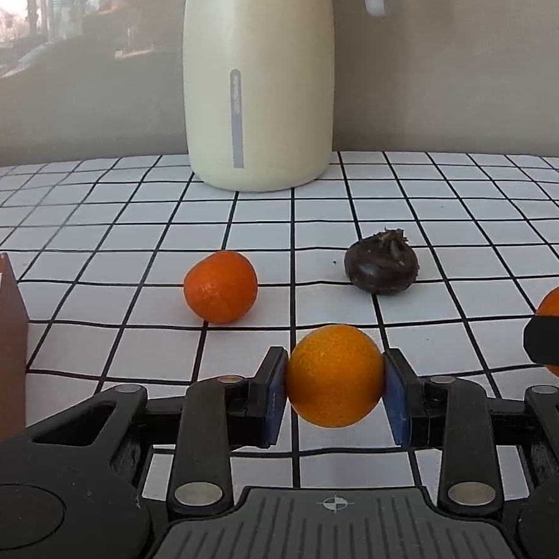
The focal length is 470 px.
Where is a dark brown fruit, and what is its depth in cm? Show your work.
Location: (381, 264)
Edge pixels: (347, 278), (415, 253)
Span in pixels = sqrt((415 - 347)**2 + (278 - 253)**2) = 72 px
Physical span ~ 4.2 cm
Depth = focal length * physical span / span in pixels = 470 * 4.2 / 72 = 27.4 cm
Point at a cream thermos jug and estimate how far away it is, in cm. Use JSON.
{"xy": [262, 35], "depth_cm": 32.9}
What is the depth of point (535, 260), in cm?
31.3
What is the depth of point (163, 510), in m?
0.059
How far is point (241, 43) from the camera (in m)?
0.329
